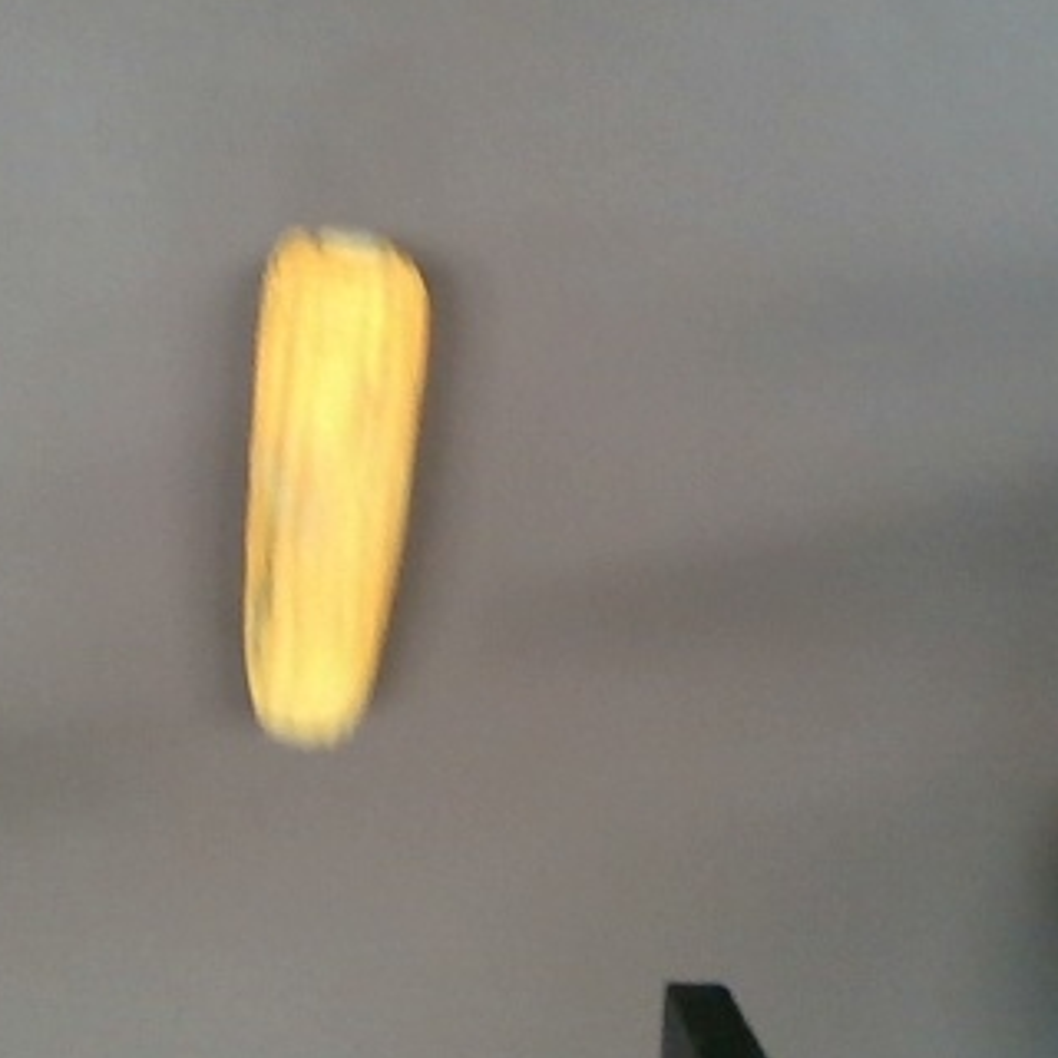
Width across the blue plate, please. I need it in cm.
I don't see a blue plate.
Depth to the corn, please. I need it in cm.
I'd estimate 38.1 cm.
